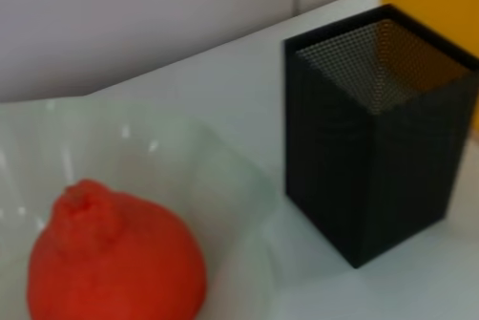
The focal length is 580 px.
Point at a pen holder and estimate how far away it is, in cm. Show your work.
Pixel: (380, 94)
Endpoints: (385, 6), (385, 250)
Span in the image = 250 - 6 = 244 px
Actual span ≈ 13.5 cm
Distance = focal length * actual span / span in the image = 580 * 13.5 / 244 = 32.1 cm
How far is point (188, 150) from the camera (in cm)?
32.9
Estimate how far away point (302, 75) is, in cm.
28.2
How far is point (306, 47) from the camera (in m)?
0.296
